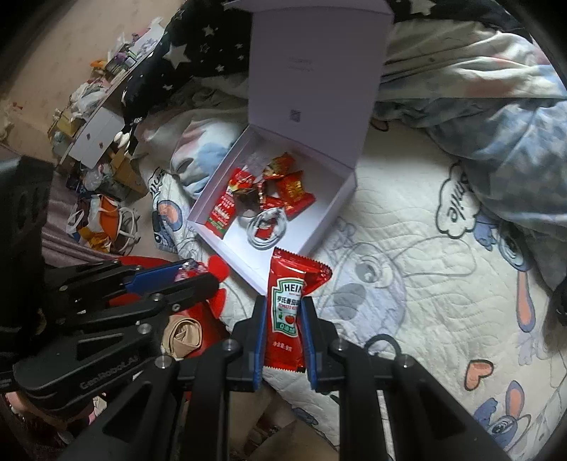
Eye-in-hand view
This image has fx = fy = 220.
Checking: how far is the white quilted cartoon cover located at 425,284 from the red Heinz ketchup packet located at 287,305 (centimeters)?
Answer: Approx. 27 centimeters
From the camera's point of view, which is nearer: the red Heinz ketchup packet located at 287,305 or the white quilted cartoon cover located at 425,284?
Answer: The red Heinz ketchup packet
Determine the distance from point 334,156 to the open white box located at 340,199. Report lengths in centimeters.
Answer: Approx. 7 centimeters
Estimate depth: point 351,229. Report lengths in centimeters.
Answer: Approx. 36 centimeters
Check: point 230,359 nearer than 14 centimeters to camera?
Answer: Yes
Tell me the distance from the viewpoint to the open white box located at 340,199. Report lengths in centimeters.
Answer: Approx. 32 centimeters
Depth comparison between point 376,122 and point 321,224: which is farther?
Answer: Point 376,122
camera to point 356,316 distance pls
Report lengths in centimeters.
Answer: Approx. 31 centimeters
